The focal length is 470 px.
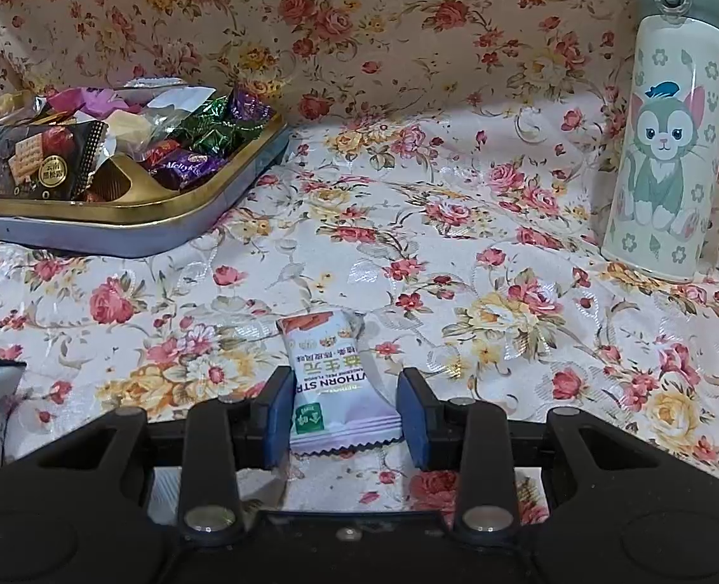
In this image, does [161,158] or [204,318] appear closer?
[204,318]

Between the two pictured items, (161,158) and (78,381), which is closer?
(78,381)

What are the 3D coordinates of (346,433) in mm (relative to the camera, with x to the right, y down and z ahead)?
(-4, 42, 136)

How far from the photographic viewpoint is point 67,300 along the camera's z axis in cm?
20.3

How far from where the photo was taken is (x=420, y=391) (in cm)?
11.6

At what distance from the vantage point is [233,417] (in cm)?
9.4

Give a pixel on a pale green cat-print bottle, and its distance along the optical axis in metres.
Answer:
(664, 124), 0.210 metres

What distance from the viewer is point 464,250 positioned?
24.1 cm

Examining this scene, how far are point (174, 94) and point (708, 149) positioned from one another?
34.4 centimetres

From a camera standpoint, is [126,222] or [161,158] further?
[161,158]

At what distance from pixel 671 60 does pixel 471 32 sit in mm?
143

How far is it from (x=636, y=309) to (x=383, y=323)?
0.126 metres

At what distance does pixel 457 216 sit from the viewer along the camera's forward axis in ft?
0.923

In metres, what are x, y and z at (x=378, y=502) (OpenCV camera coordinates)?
(0.006, 0.065, 0.136)

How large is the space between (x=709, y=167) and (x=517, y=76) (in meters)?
0.156

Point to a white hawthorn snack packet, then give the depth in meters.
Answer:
[334, 378], 0.145 meters

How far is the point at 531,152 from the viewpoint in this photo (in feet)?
1.044

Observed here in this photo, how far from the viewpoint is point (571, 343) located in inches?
7.46

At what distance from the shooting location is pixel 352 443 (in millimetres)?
136
